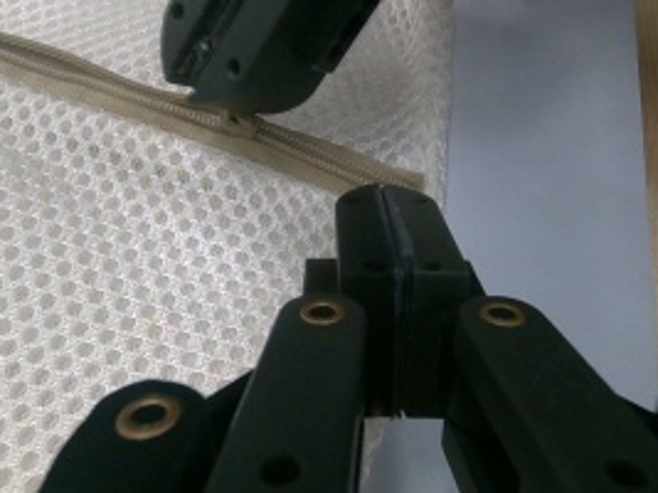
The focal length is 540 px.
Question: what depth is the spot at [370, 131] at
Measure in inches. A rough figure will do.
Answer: 5in

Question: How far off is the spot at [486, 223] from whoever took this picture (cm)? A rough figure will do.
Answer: 12cm

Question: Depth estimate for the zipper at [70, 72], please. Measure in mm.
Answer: 116mm

